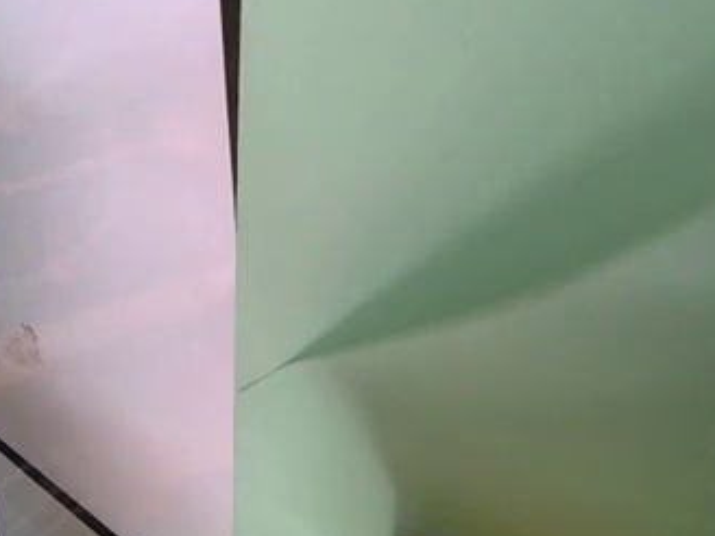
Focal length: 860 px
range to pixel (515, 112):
7 cm
